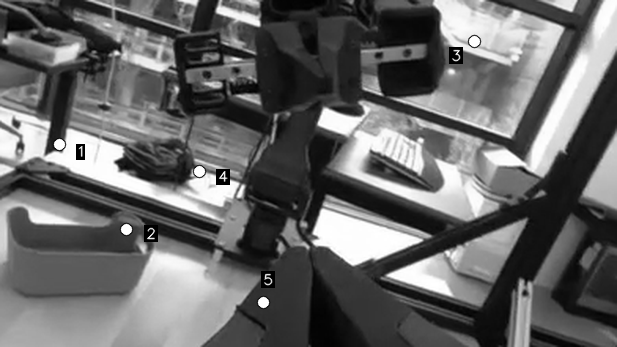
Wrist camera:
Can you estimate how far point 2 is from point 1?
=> 188 cm.
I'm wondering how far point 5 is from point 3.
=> 364 cm.
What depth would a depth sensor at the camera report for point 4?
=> 339 cm.
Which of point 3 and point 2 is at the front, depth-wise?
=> Point 2.
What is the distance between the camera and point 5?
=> 8 cm.
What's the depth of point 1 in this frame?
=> 220 cm.
